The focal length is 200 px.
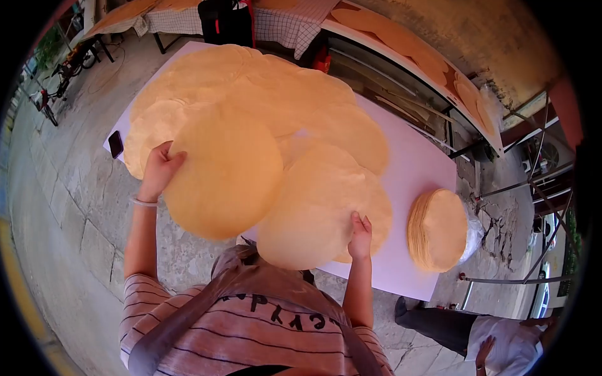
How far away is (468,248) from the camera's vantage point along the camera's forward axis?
41.51 inches

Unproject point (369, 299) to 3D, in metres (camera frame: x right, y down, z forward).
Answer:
(0.169, 0.268, 0.391)

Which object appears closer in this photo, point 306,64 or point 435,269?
point 435,269

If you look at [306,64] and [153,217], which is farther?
[306,64]

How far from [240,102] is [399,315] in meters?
1.971

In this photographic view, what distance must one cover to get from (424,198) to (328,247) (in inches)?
21.09

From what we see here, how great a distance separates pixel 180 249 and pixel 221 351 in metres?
1.366

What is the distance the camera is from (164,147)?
0.288 m

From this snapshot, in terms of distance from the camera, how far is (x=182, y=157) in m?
0.324

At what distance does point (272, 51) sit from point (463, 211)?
77.96 inches

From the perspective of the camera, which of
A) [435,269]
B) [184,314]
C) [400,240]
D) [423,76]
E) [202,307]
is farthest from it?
[423,76]

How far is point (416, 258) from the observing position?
66.5 cm

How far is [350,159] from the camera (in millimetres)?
500

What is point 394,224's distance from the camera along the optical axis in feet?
2.558

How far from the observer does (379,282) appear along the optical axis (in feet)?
2.301

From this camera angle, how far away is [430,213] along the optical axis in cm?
64.6

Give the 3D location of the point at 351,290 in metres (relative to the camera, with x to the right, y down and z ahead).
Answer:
(0.124, 0.245, 0.411)

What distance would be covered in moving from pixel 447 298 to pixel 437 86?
2216 millimetres

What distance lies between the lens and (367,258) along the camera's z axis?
16.33 inches

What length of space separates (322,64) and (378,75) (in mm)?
893

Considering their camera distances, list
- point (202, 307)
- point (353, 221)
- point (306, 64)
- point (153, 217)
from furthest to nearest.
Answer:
point (306, 64) → point (353, 221) → point (153, 217) → point (202, 307)

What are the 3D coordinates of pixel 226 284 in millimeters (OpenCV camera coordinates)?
(-116, 152, 261)

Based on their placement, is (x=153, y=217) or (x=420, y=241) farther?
(x=420, y=241)
